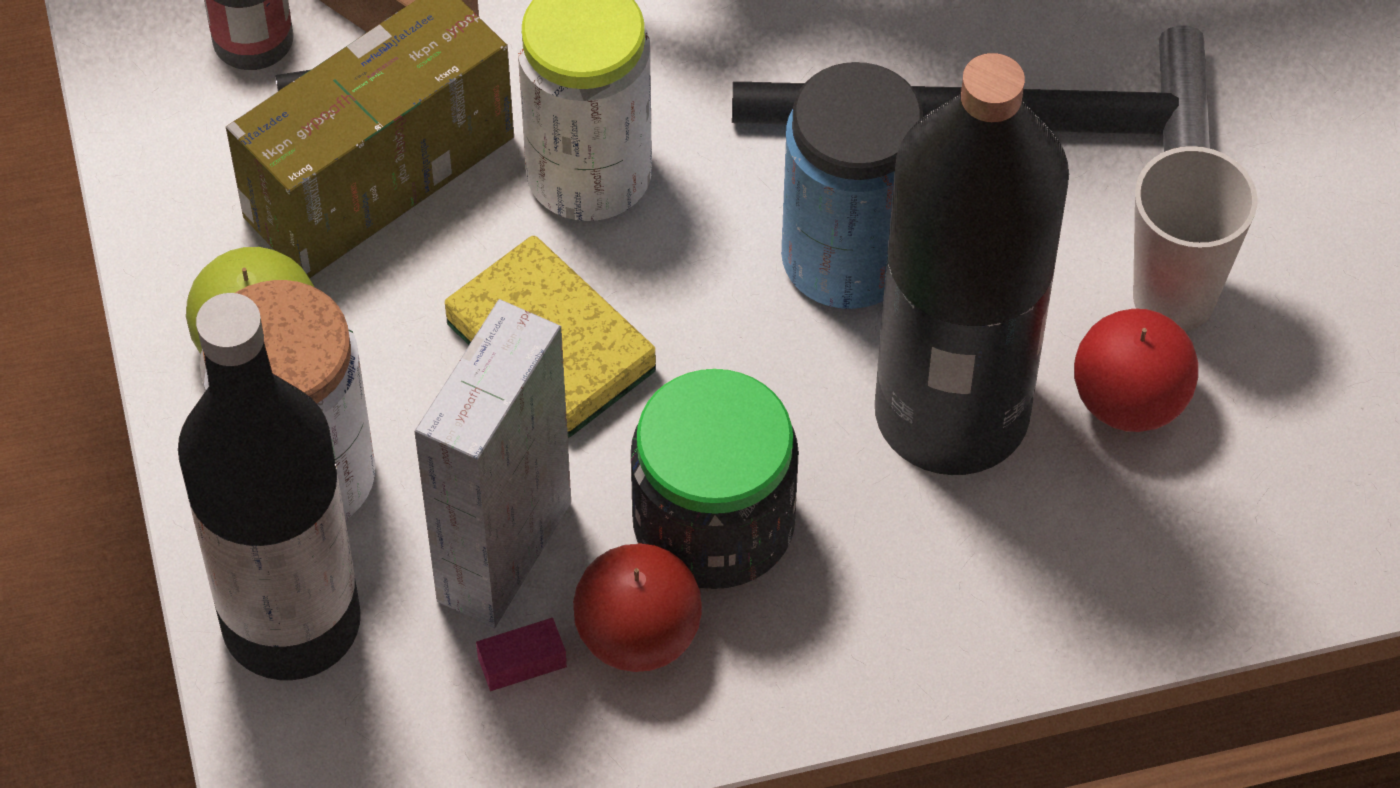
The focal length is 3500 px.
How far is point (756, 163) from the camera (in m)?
2.056
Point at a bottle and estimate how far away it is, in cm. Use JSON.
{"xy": [969, 274], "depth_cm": 177.4}
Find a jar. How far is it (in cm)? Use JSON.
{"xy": [586, 105], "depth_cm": 193.1}
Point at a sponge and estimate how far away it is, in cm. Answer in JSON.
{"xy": [582, 314], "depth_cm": 197.3}
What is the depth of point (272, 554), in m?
1.761
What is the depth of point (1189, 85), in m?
2.054
